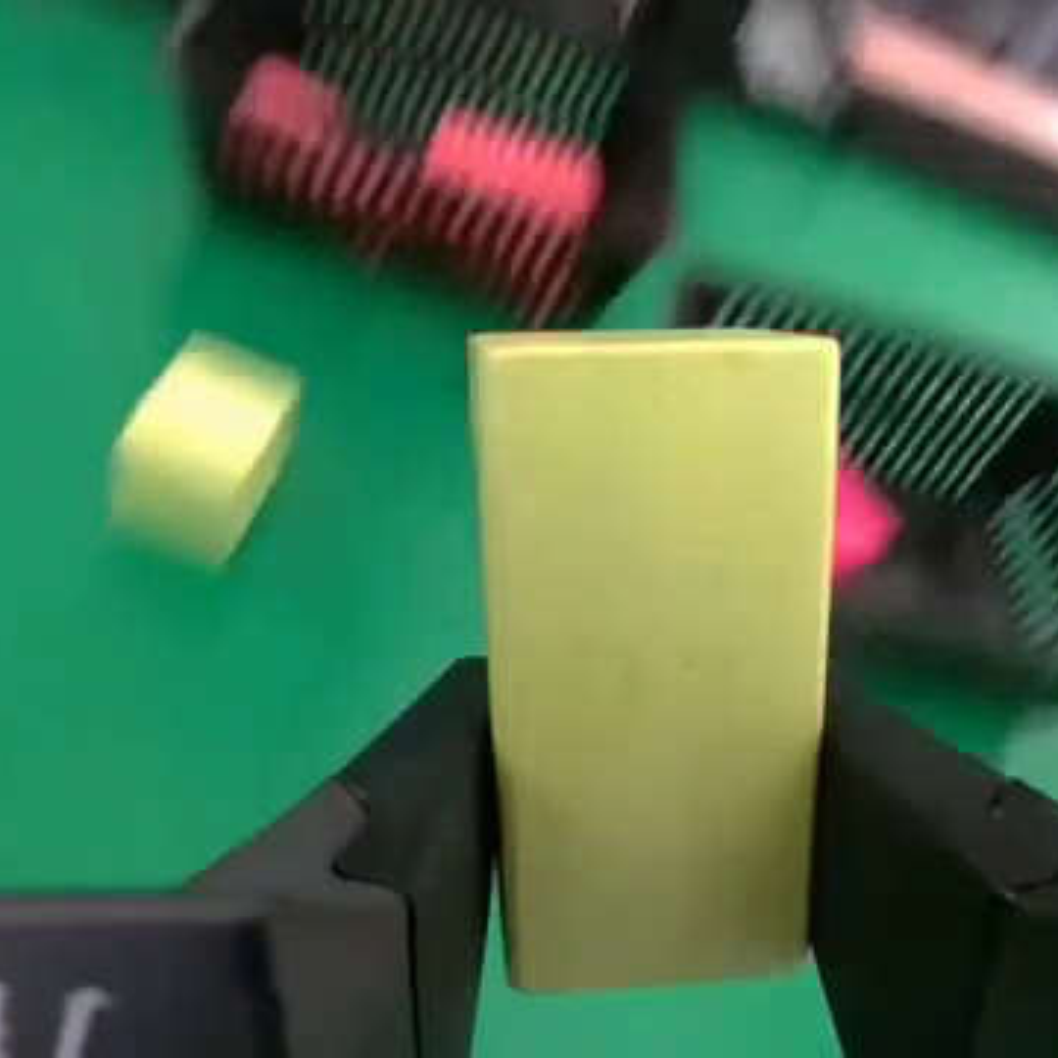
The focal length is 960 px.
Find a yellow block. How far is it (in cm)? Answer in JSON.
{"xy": [656, 648], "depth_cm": 8.1}
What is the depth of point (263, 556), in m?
0.230
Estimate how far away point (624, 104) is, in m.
0.338
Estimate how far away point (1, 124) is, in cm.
28.9
